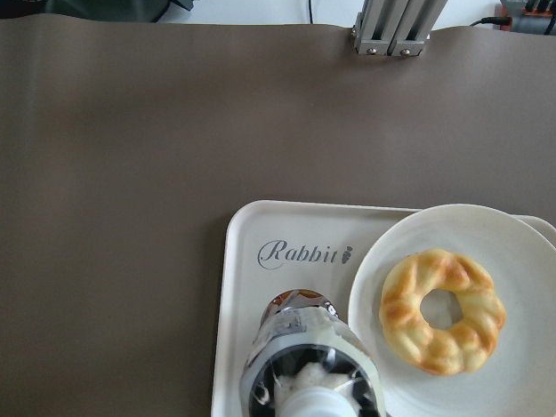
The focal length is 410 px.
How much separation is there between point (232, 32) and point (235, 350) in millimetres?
313

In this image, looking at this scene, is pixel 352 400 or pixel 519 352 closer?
pixel 352 400

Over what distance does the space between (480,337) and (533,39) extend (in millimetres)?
297

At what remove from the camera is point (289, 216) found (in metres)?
0.388

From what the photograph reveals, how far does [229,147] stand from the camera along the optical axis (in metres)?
0.403

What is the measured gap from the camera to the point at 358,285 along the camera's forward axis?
359mm

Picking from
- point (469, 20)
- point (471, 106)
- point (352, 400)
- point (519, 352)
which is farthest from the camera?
point (469, 20)

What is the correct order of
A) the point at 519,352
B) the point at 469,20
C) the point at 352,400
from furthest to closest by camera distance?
1. the point at 469,20
2. the point at 519,352
3. the point at 352,400

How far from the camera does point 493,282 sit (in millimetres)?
369

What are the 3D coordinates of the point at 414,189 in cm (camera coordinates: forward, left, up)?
(38.8, -13.0, 1.8)

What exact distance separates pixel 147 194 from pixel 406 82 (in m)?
0.276

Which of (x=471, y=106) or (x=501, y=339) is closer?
(x=501, y=339)

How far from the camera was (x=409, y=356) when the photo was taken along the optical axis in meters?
0.341

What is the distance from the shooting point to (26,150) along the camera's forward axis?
40.9cm

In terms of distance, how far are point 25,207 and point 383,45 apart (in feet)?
1.246

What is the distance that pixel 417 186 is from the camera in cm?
38.9

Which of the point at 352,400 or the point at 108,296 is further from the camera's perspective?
the point at 108,296

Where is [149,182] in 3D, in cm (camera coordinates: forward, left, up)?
(40.0, 12.4, 2.5)

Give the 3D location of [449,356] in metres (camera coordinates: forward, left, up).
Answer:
(0.336, -0.141, -0.122)

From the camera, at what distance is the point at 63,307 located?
38.4 centimetres

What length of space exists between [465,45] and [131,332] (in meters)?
0.425

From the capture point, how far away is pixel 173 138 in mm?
406

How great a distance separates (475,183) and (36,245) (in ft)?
1.384
